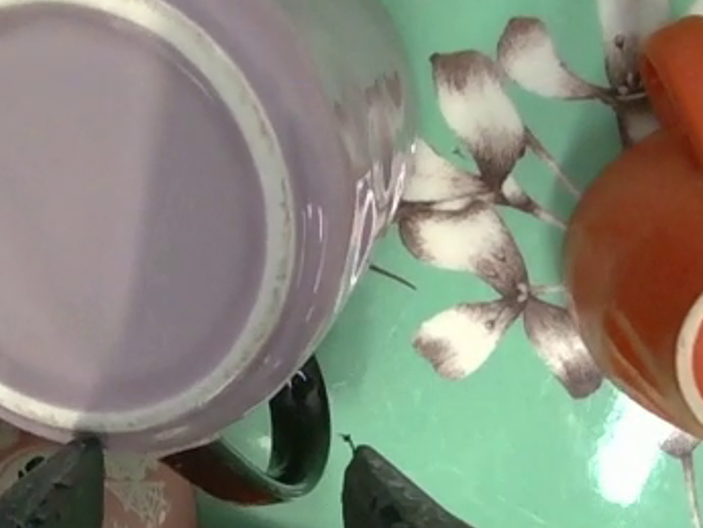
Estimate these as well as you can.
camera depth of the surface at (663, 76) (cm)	17.1
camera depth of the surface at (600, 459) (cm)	22.0
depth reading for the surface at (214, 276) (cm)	12.5
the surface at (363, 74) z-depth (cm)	14.9
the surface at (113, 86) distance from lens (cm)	11.9
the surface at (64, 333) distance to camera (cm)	13.1
